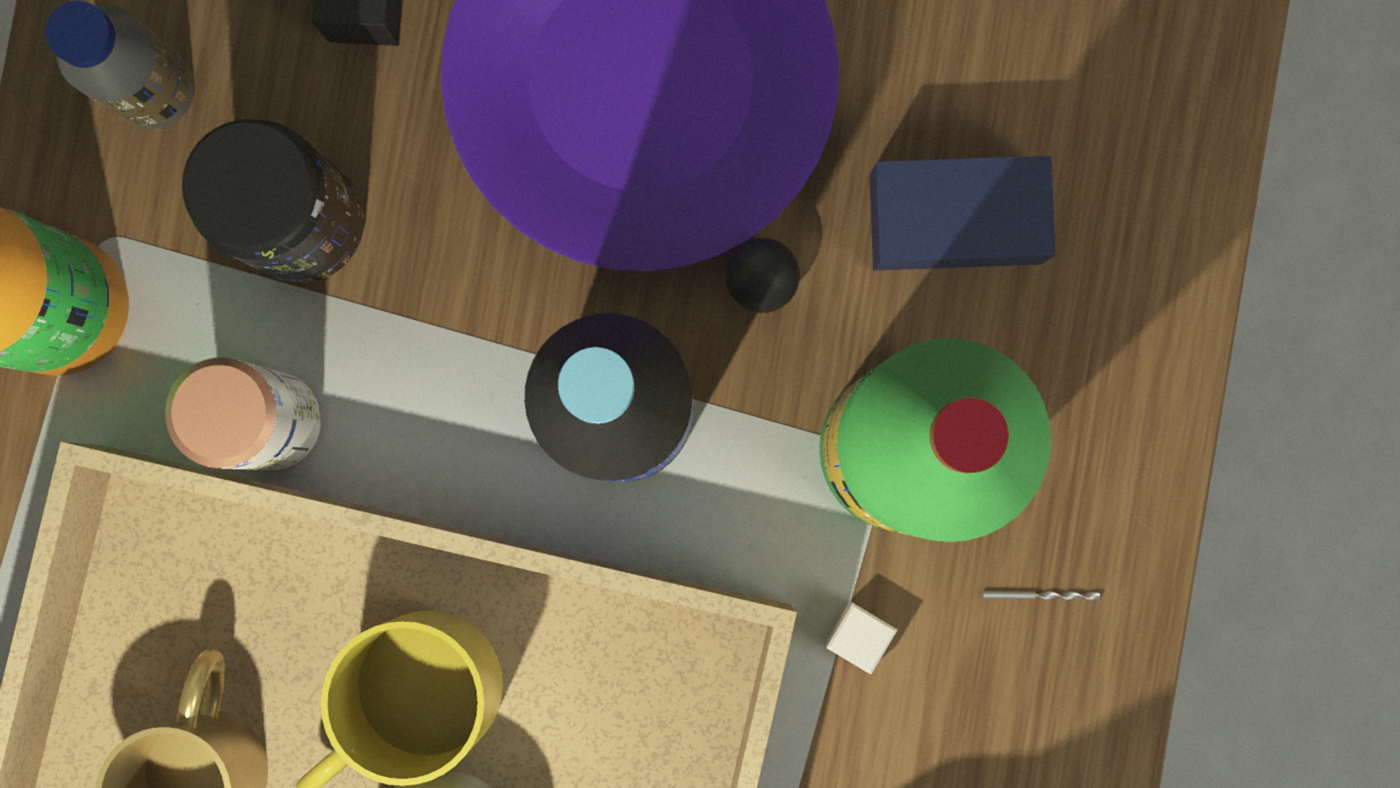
camera range to the ball near (762, 275) = 115.6 centimeters
foreground pick, the bottle near (937, 442) vs the surface at (1333, 408) = The bottle near (937, 442)
distance camera to the surface at (236, 127) = 105.1 centimeters
viewer distance to the surface at (1049, 240) = 114.9 centimeters
